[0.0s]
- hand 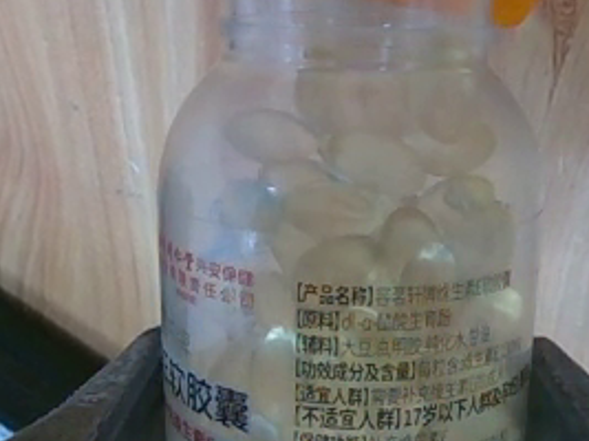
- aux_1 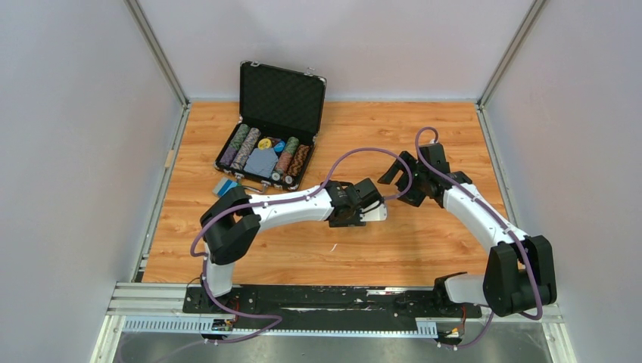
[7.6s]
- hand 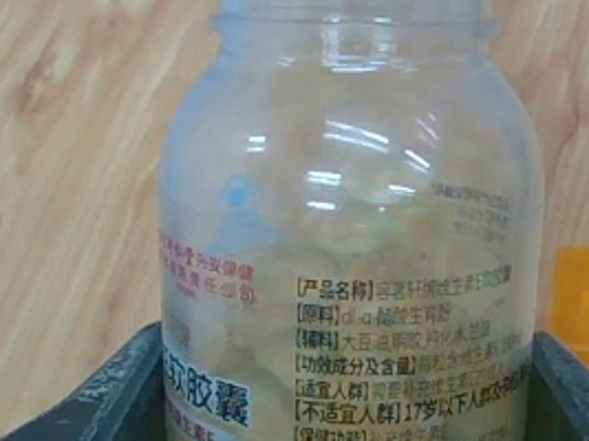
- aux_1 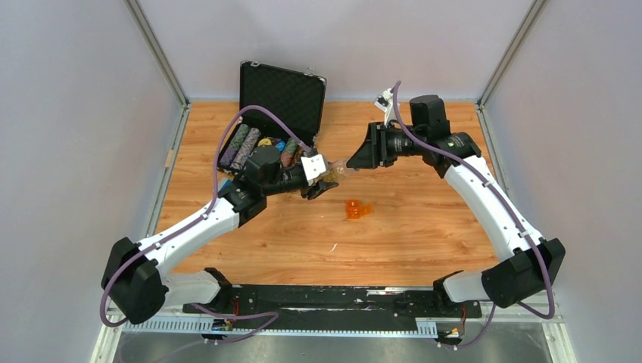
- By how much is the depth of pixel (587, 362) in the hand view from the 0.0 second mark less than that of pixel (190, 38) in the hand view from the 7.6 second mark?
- 33.2cm.
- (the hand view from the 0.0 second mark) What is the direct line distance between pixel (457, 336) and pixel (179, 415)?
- 3.7cm.
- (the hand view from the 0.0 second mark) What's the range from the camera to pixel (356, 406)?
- 10.8cm.
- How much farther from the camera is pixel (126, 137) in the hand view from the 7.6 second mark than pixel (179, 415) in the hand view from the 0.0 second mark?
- 39.2cm.
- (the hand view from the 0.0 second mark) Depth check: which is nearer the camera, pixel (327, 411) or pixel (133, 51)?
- Pixel (327, 411).
